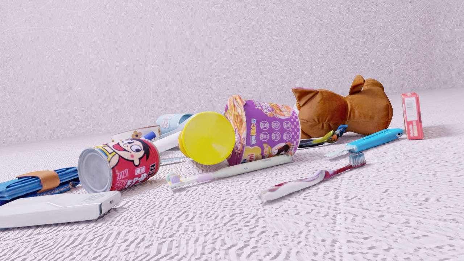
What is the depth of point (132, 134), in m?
0.742
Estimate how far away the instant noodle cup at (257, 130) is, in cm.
52.0
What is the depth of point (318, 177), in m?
0.363
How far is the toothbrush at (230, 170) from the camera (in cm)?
45.5
